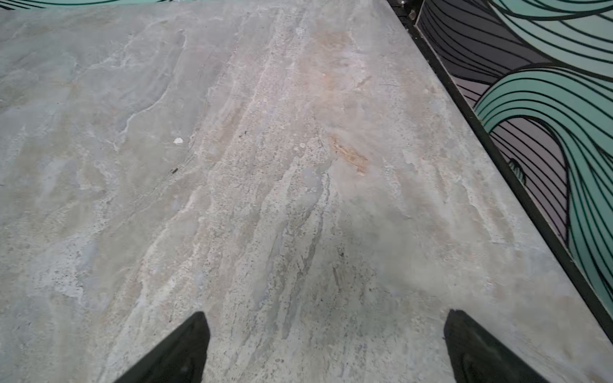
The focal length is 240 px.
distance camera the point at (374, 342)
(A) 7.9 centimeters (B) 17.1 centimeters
(B) 17.1 centimeters
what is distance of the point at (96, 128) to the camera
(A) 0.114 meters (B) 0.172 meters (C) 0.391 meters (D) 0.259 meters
(D) 0.259 meters
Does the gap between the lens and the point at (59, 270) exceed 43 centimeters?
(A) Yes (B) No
(B) No
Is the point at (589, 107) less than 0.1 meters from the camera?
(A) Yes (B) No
(B) No
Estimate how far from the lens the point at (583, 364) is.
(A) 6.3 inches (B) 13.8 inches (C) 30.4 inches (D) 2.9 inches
(A) 6.3 inches
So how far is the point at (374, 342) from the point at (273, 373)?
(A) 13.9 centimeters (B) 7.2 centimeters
(B) 7.2 centimeters
